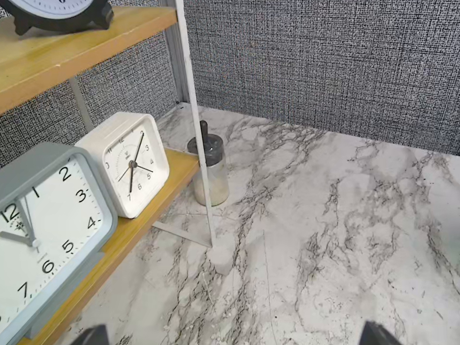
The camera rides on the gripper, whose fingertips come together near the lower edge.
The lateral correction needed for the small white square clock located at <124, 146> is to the left.
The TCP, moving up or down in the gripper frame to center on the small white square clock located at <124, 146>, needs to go 4.7 cm down.
